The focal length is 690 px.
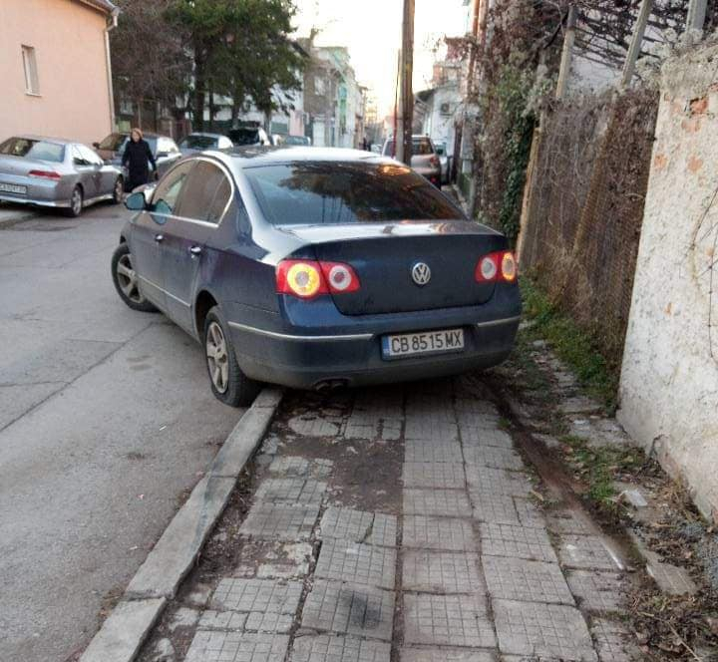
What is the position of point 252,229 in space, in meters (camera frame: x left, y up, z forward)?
(0.66, 0.62, 4.27)

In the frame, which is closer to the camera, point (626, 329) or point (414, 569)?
point (414, 569)

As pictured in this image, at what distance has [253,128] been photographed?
34.0m

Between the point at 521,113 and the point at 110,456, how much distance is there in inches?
292

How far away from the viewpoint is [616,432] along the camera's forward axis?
431cm

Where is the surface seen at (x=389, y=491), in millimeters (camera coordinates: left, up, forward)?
(-159, -838, 3621)

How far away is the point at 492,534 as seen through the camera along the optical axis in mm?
3244

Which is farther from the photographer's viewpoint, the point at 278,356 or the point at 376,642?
the point at 278,356

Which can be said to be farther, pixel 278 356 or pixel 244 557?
pixel 278 356

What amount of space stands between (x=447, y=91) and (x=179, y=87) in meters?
17.3

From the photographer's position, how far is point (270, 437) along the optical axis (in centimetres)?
416

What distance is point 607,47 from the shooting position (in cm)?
1143

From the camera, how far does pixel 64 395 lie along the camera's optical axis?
4957mm

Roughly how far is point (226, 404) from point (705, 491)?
2.98 metres

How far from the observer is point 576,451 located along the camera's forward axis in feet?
13.6

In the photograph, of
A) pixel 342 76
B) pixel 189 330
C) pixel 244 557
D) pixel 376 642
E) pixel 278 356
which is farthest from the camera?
pixel 342 76

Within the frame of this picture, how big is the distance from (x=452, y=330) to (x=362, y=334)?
0.62 m

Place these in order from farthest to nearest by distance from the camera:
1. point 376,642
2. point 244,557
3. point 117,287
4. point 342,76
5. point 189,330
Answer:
point 342,76 → point 117,287 → point 189,330 → point 244,557 → point 376,642

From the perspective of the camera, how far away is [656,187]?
158 inches

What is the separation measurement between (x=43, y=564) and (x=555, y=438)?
297 centimetres

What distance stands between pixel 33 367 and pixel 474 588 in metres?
4.10

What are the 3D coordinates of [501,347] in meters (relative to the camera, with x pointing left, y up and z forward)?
(-0.92, -0.11, 4.46)

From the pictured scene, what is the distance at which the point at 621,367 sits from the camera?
4.51 m
